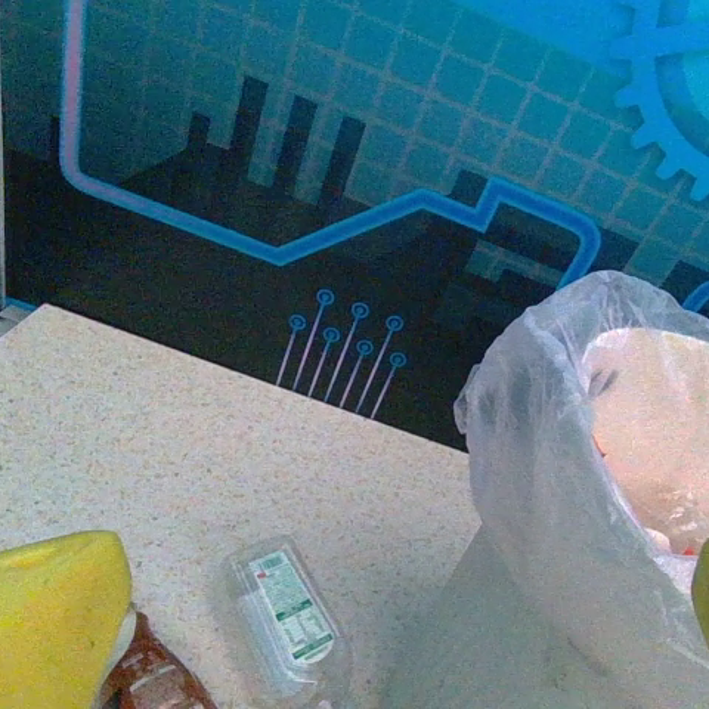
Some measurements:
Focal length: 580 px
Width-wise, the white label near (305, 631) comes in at 27 millimeters.
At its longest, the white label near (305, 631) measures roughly 76 millimeters.
